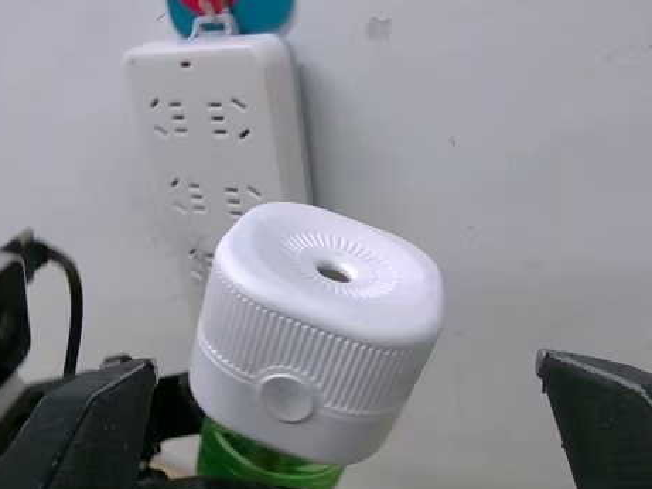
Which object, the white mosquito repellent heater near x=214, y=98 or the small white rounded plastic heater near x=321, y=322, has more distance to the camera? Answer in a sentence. The more distant is the white mosquito repellent heater.
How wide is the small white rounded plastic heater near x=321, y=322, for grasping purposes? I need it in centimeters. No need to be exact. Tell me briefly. About 5 centimetres.
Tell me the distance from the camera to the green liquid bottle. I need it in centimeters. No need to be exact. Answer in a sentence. Its depth is about 14 centimetres.
